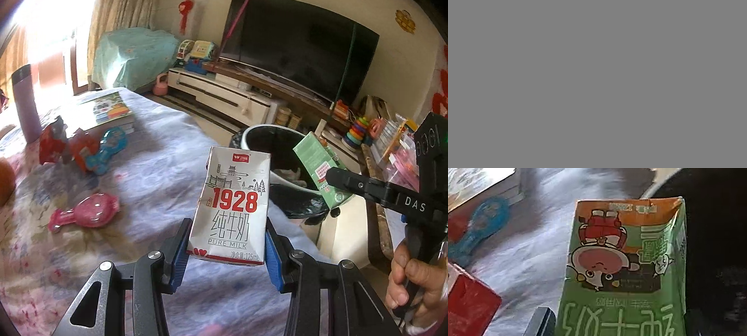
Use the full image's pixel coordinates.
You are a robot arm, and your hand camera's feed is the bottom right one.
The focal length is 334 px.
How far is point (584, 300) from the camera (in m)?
0.11
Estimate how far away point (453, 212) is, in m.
0.40
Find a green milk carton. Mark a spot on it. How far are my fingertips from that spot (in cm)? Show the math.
Where the fingertips would meet: at (617, 322), depth: about 12.9 cm
Green milk carton: at (627, 307), depth: about 10.8 cm
Forward = object depth - fingertip depth = 10.8 - 12.9 = -2.1 cm
Right of the fingertips: about 0.3 cm
Down from the fingertips: about -1.1 cm
Total distance = sqrt(forward^2 + right^2 + down^2) = sqrt((-2.1)^2 + 0.3^2 + (-1.1)^2) = 2.4 cm
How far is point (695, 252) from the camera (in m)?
0.29
